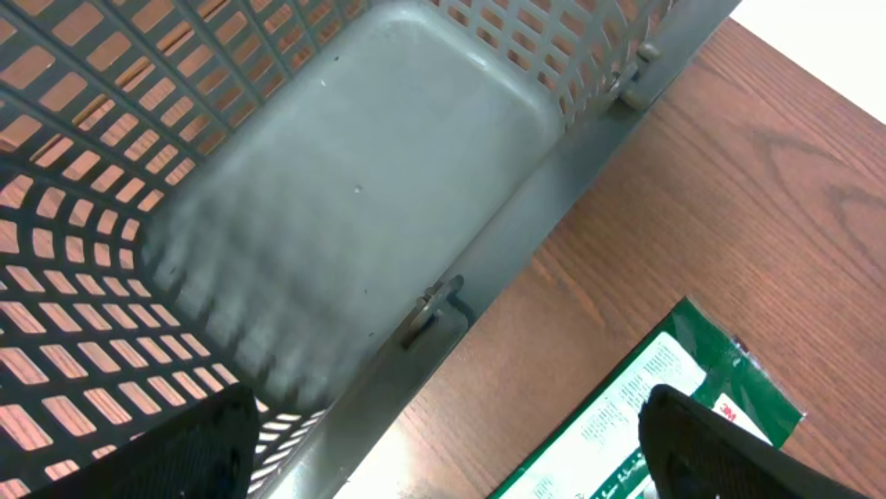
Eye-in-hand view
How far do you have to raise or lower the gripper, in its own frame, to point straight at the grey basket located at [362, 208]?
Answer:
75 mm down
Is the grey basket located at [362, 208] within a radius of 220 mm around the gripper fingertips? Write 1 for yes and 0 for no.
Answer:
0
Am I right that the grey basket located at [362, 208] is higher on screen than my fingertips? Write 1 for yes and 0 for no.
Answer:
1
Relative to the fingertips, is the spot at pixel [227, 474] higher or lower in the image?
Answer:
lower
